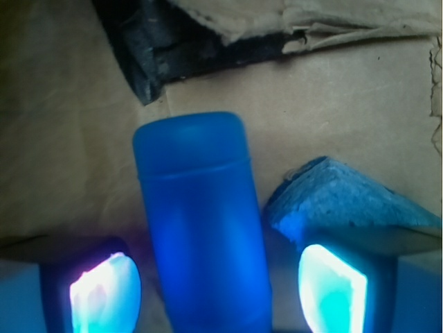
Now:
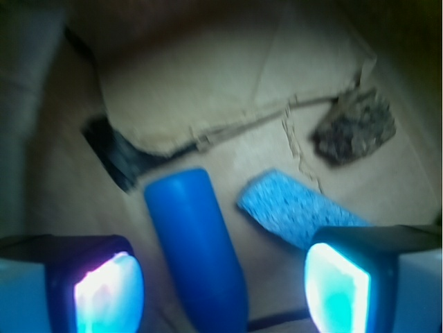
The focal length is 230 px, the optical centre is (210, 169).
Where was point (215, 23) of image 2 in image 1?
out of view
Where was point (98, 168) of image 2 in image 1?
[103, 51]
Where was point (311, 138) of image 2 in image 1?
out of view
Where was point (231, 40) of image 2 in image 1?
out of view
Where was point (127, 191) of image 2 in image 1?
[144, 101]
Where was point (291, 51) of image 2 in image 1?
out of view
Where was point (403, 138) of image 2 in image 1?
out of view
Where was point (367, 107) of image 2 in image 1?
out of view
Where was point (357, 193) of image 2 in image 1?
out of view
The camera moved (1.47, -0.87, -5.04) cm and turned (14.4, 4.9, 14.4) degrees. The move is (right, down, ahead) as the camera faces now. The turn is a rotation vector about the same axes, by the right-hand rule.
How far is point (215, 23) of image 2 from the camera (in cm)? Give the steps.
In image 1: out of view, so can't triangulate
Estimated depth ≈ 13.7 cm
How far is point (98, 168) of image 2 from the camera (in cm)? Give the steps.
In image 1: (103, 51)
Lens distortion: too large to triangulate
Estimated depth ≈ 12.4 cm
